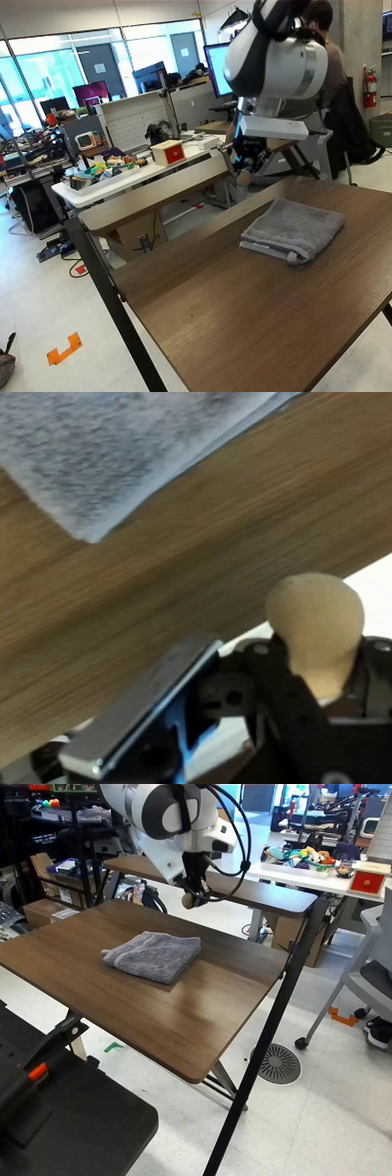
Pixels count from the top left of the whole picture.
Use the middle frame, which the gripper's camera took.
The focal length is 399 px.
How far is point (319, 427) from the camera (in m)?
0.22
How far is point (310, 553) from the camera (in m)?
0.26
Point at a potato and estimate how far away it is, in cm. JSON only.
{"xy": [314, 609], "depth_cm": 14.5}
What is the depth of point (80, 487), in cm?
17.9
